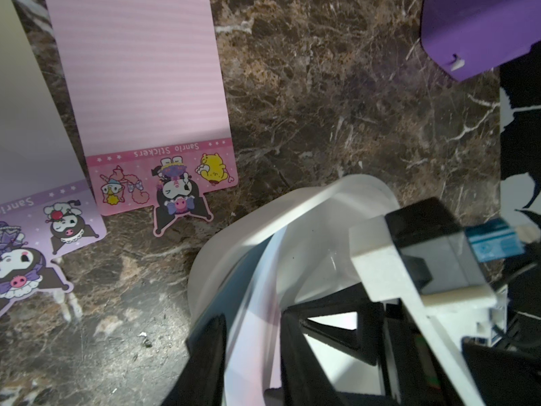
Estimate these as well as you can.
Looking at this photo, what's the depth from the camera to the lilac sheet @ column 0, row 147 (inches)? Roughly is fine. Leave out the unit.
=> 4
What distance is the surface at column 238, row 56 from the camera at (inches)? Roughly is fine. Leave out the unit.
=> 7
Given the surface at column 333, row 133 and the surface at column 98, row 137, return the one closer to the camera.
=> surface at column 98, row 137
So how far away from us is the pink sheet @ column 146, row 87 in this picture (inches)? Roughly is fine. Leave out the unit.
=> 5
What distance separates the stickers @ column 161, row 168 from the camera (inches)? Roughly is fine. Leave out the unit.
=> 6
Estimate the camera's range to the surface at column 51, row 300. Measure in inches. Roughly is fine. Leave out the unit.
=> 5
